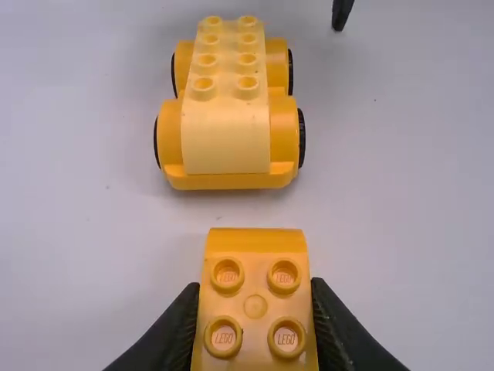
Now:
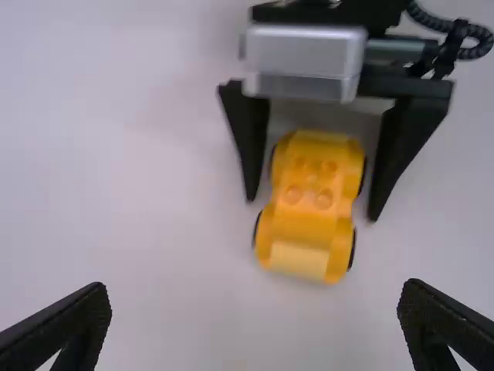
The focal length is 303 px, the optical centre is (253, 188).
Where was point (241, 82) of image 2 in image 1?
out of view
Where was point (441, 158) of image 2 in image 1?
[392, 78]
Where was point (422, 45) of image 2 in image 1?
moved
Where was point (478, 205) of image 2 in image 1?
[443, 112]
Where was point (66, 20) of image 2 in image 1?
out of view
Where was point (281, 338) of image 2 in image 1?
hidden
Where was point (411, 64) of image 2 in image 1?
out of view
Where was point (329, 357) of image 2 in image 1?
hidden
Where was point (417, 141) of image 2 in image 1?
moved
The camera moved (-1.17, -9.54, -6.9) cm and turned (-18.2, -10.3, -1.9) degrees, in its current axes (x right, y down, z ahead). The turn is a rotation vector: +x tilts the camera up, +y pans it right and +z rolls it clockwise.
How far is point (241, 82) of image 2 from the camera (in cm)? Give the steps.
In image 1: out of view, so can't triangulate
Depth by eye ≈ 16.8 cm
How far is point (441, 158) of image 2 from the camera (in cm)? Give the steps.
In image 1: (392, 78)
Lens distortion: small
Without the rotation = (392, 78) rotated by (18.2, 10.3, 1.9) degrees = (512, -67)
Disparity in y = -67 − 158 = -225 px
Pixels from centre = -67 − 188 = -255 px
Depth = (focal length × move down − pixels from centre × move ahead) / disparity = (303 × (-9.54) − (-255) × (-6.9)) / (-225) = (-2890.62 − 1759.5) / (-225) = -4650.12 / (-225) = 20.7 cm
